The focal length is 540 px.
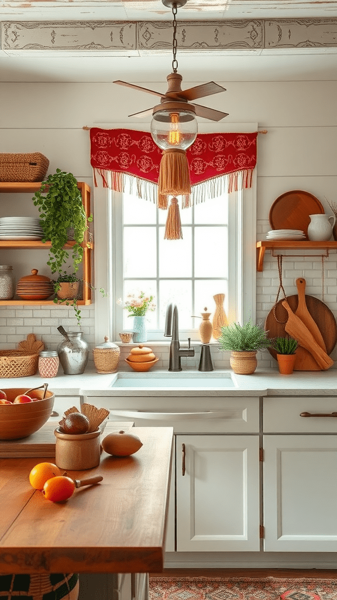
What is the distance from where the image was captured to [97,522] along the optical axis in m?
1.27

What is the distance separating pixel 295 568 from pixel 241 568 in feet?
1.01

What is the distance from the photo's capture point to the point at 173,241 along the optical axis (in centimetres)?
376

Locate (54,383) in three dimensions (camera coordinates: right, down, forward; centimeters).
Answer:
(-66, 48, 309)

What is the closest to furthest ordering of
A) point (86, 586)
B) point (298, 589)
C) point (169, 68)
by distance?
point (86, 586) → point (298, 589) → point (169, 68)

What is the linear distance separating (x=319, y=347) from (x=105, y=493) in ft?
7.71

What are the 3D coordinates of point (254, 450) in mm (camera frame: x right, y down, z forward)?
(474, 828, 2941)

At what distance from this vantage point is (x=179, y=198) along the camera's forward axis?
3721mm

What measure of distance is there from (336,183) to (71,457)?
272cm

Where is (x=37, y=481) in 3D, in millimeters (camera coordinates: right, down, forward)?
(-356, 493, 1458)

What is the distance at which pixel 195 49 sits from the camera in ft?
10.3

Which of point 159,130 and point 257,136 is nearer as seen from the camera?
point 159,130

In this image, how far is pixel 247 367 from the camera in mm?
3344

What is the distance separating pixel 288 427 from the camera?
2.94 metres

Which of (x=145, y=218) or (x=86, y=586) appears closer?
(x=86, y=586)

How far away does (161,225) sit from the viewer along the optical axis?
3746 mm

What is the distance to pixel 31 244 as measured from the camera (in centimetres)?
326

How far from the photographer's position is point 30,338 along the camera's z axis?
3.59 m

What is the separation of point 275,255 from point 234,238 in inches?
12.7

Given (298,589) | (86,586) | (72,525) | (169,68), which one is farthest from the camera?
(169,68)

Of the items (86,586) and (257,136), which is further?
(257,136)

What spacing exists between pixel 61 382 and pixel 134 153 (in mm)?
1572

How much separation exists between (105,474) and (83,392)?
1.39 m
